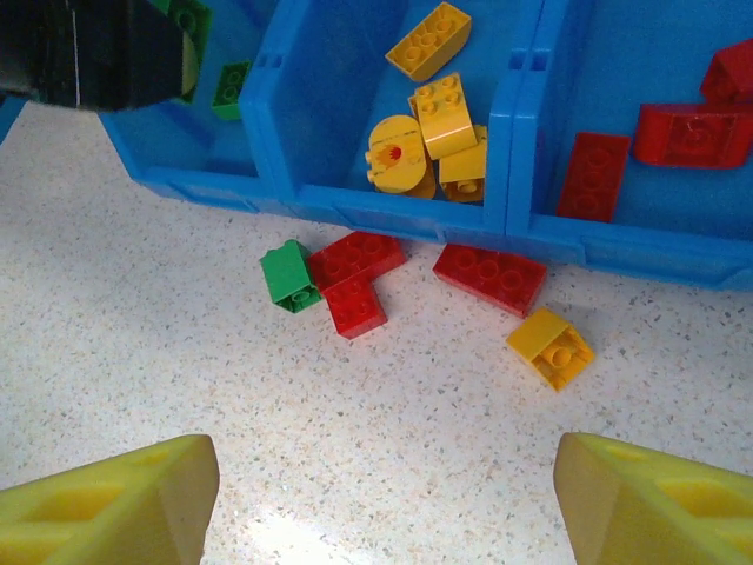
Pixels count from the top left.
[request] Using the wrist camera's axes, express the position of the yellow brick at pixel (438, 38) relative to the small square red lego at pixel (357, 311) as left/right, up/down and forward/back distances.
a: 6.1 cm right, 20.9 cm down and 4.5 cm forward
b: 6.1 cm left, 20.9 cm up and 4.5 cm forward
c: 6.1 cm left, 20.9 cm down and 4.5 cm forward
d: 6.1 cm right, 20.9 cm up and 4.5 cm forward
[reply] d
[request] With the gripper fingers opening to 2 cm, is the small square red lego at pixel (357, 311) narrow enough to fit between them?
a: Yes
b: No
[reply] b
